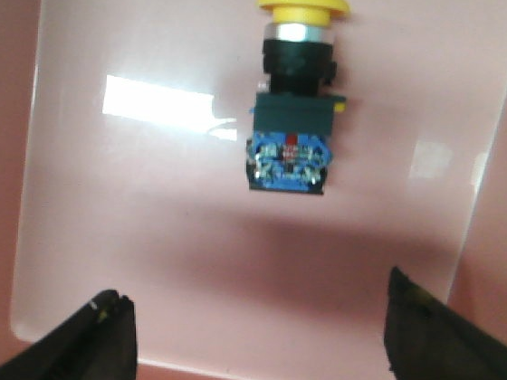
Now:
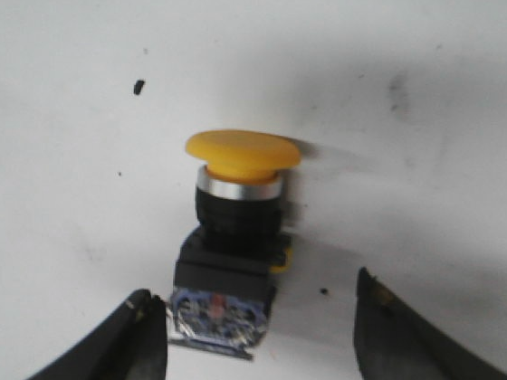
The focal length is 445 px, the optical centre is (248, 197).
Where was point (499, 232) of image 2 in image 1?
out of view
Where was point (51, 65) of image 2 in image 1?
out of view
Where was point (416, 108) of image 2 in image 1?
out of view
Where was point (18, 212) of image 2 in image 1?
out of view
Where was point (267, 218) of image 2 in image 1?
moved
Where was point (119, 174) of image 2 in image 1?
out of view
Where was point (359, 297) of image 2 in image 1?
on the gripper
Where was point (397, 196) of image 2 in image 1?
out of view
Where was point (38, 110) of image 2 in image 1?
out of view
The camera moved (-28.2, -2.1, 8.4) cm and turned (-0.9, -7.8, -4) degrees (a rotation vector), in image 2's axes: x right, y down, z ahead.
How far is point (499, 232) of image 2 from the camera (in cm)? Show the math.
Same point in image 1: out of view, so can't triangulate
Depth by eye: about 17.1 cm
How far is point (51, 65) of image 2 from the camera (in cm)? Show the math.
Same point in image 1: out of view, so can't triangulate
Depth by eye: about 18.0 cm
